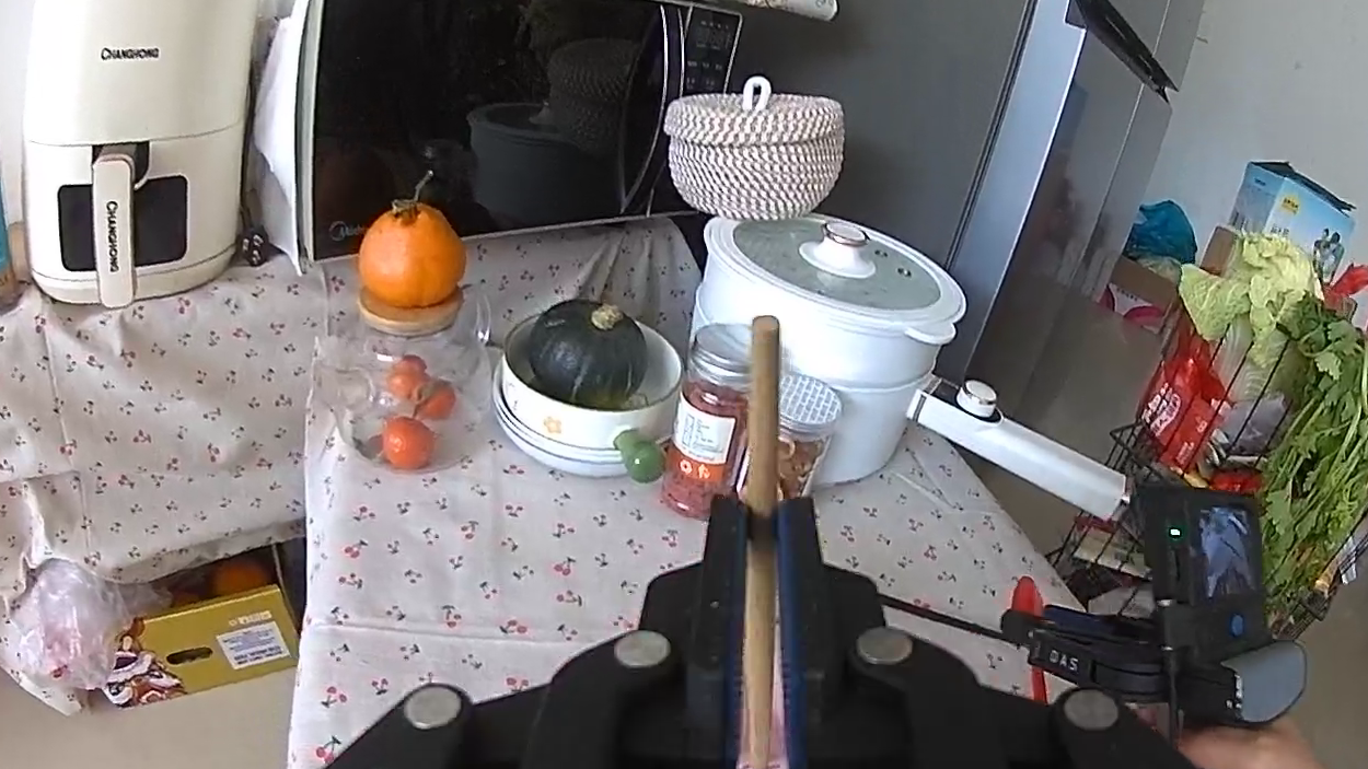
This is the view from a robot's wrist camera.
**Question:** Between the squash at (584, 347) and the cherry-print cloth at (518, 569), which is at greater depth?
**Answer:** The squash sits farther back.

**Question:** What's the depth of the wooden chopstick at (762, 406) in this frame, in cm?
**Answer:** Close to 13.4 cm.

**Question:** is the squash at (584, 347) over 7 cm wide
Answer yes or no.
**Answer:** Yes.

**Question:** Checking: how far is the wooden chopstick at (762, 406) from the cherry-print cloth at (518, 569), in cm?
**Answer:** It comes to 36.3 cm.

